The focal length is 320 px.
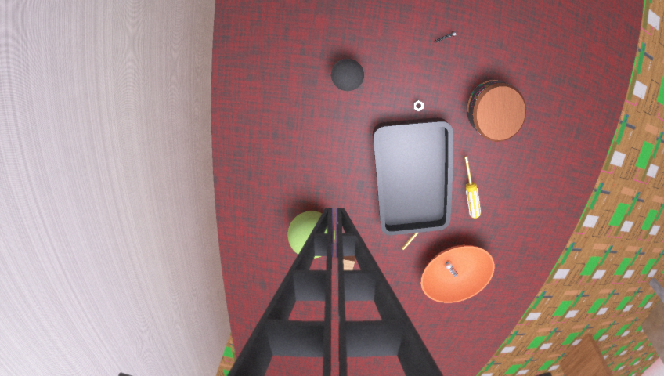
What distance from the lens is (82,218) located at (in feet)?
1.315

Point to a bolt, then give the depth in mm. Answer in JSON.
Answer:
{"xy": [446, 36], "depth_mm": 373}

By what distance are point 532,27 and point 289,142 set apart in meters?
0.402

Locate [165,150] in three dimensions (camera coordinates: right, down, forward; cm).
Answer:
(-38.2, -8.7, 66.1)

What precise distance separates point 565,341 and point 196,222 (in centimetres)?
258.8

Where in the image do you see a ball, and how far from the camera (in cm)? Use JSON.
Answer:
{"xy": [347, 74], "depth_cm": 37.3}

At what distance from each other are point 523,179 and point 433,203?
0.536ft

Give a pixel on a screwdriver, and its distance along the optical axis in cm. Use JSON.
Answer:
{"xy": [472, 194], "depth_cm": 46.5}

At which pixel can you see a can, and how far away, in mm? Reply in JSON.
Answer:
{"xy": [496, 110], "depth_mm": 385}

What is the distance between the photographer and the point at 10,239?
0.249m

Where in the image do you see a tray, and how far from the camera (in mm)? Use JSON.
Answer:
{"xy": [413, 175], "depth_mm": 473}

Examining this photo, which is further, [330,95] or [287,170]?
[287,170]

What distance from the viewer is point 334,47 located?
39.6 cm

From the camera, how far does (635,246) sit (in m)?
1.345

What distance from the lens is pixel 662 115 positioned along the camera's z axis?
3.188 ft

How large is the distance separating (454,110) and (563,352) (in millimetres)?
2618

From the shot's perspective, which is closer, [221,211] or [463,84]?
[463,84]

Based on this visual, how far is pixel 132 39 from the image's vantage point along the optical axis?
452 millimetres

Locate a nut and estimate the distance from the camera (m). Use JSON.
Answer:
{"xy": [417, 108], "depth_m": 0.422}

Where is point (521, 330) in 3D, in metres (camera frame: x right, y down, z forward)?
(1.230, 0.924, 1.683)

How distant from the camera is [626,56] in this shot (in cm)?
34.4

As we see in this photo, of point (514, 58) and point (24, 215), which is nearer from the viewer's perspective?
point (24, 215)

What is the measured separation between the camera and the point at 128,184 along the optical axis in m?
0.530
